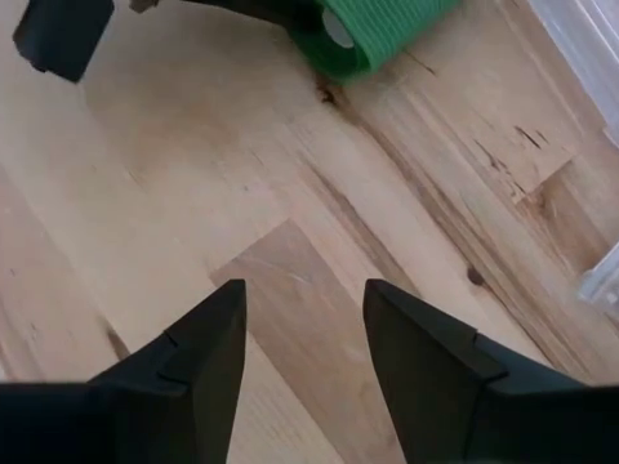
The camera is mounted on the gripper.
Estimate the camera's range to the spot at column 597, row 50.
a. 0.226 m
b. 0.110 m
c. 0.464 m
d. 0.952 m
a. 0.226 m
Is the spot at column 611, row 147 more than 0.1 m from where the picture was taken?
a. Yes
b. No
a. Yes
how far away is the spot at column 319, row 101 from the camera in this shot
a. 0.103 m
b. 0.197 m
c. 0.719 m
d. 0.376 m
b. 0.197 m
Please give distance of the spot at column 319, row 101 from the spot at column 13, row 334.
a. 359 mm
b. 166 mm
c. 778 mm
b. 166 mm
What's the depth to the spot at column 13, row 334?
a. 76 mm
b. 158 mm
b. 158 mm
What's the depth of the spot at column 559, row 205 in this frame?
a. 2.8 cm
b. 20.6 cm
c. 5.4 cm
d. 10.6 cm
b. 20.6 cm
